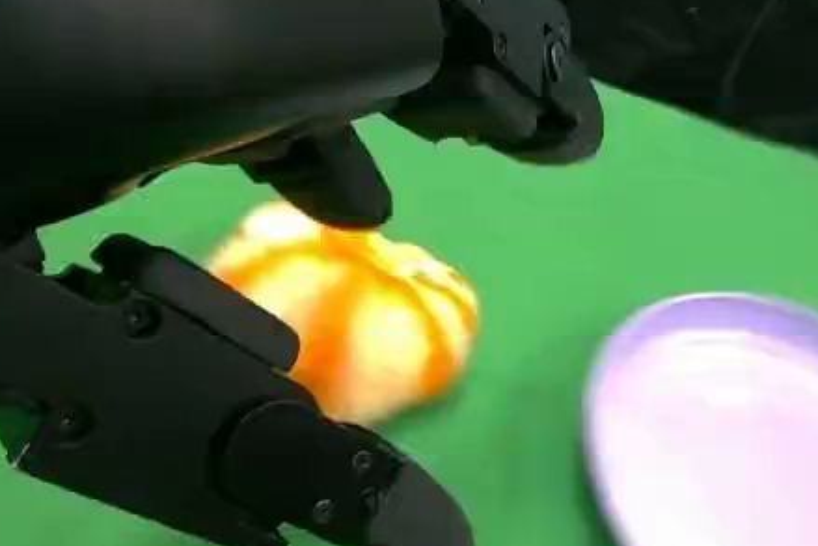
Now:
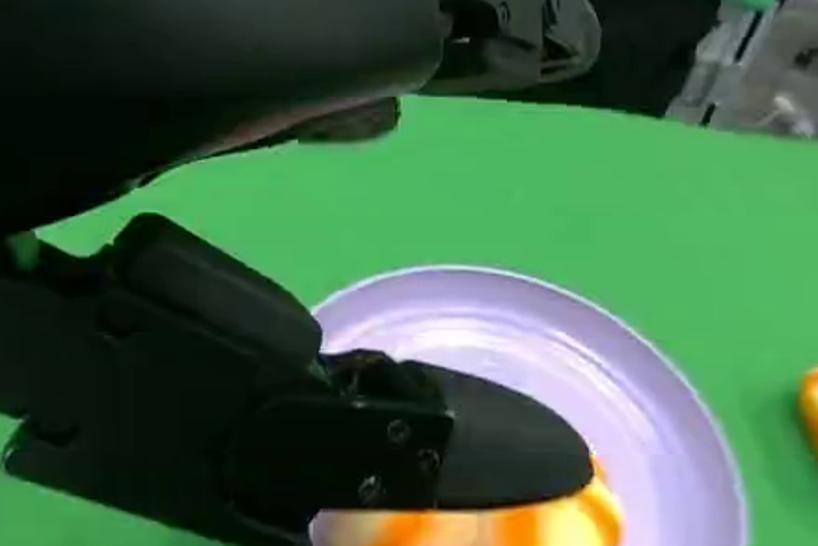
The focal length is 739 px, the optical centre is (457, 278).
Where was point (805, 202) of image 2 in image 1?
out of view
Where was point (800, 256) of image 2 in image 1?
out of view
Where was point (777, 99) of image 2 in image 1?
out of view
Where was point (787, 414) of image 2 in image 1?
out of view
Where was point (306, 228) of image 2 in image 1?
[636, 234]
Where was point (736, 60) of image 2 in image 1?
out of view
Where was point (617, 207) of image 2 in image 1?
out of view
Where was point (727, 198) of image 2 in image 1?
out of view
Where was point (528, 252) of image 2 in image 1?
out of view
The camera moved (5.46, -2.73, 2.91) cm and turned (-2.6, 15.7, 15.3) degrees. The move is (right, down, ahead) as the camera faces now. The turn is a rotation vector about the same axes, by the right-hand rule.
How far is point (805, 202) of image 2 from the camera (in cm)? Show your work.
In image 1: out of view, so can't triangulate
Depth: about 55.6 cm
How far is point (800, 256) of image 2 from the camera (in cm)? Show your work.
In image 1: out of view, so can't triangulate
Depth: about 49.3 cm
